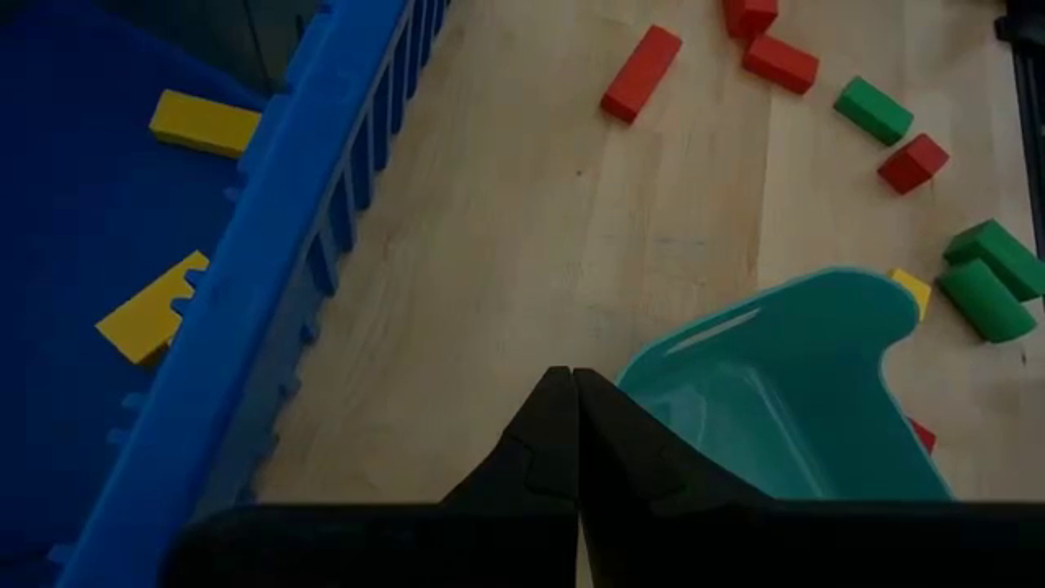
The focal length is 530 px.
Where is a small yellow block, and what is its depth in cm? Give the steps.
Position in the image: (204, 124)
Edges: (197, 148), (210, 101)
Apparent span = sqrt((210 - 197)^2 + (148 - 101)^2) = 49 px
Actual span ≈ 3.2 cm
Distance from the camera = focal length * actual span / apparent span = 530 * 3.2 / 49 = 34.6 cm
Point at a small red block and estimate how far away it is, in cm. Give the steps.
Position in the image: (916, 162)
Edges: (900, 150), (928, 179)
Apparent span = sqrt((928 - 900)^2 + (179 - 150)^2) = 40 px
Actual span ≈ 3.2 cm
Distance from the camera = focal length * actual span / apparent span = 530 * 3.2 / 40 = 42.4 cm
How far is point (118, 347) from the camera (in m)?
0.264
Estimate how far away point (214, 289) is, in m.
0.123
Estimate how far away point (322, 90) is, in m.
0.146
